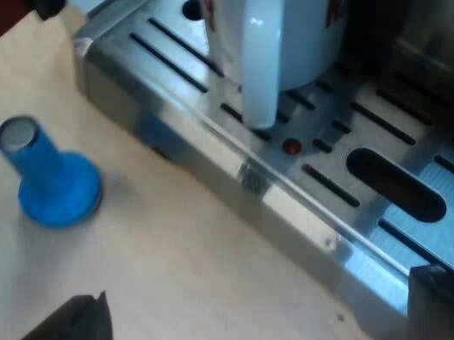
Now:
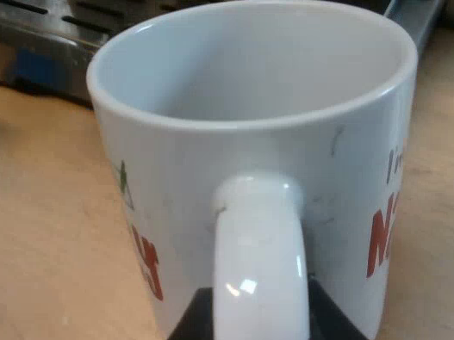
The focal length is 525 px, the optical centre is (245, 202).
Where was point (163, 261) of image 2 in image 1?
out of view
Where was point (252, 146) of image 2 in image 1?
out of view
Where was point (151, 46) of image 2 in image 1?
out of view
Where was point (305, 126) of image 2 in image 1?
out of view
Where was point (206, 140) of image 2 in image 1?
out of view
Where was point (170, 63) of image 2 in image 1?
out of view
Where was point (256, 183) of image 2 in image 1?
out of view
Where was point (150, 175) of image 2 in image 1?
out of view
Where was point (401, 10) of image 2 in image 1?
out of view
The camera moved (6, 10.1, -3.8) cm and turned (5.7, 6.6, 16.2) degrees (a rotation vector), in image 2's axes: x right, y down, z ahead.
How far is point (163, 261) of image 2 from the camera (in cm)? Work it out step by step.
Match in image 1: out of view, so can't triangulate
Depth ≈ 13.7 cm
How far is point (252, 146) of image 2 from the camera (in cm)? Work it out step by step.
Match in image 1: out of view, so can't triangulate
Depth ≈ 10.8 cm
